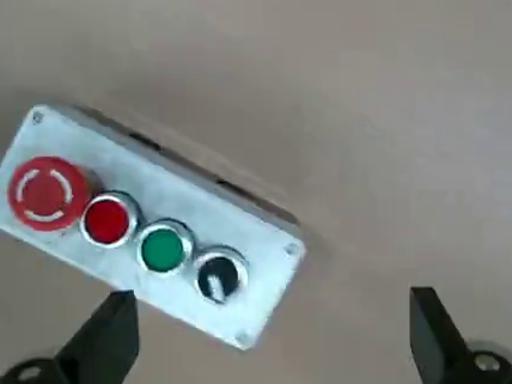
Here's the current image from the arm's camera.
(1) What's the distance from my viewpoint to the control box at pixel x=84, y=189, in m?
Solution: approximately 0.240 m
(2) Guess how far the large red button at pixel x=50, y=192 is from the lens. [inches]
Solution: approximately 9.2 in
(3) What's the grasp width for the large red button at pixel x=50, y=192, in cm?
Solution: approximately 3.9 cm
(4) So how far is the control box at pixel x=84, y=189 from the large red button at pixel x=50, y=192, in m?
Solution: approximately 0.016 m
